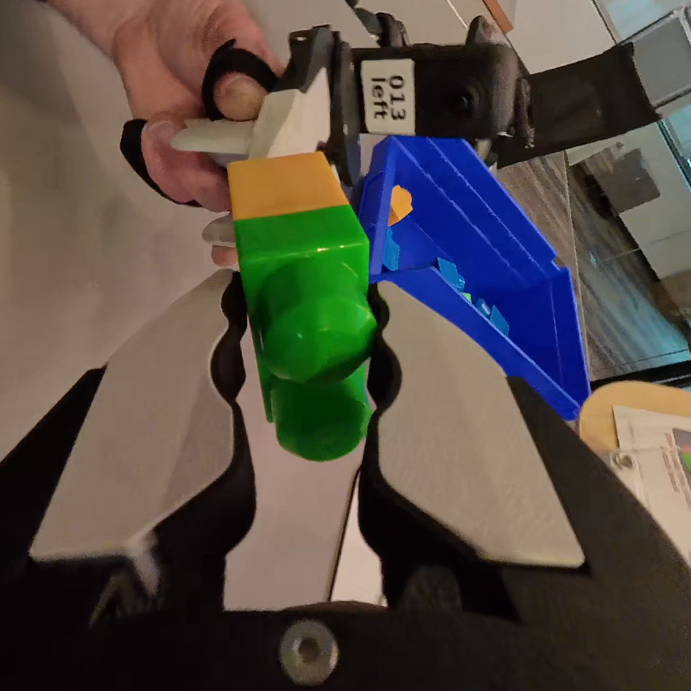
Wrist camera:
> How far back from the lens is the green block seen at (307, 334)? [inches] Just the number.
4.0
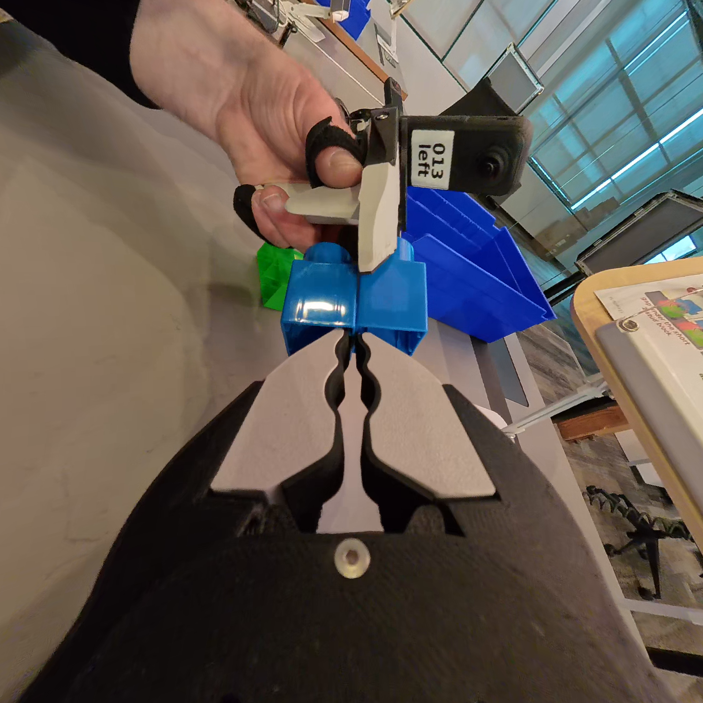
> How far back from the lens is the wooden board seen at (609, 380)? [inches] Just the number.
8.7
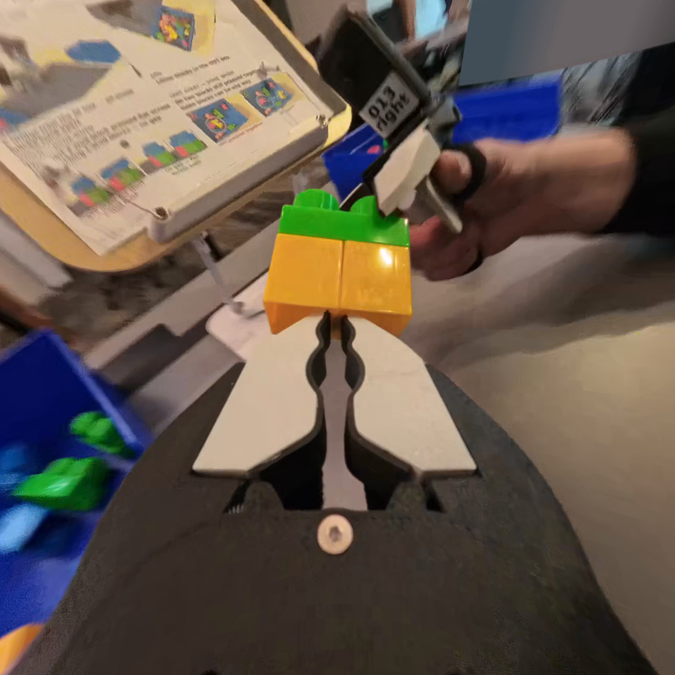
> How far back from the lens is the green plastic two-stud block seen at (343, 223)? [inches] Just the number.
5.3
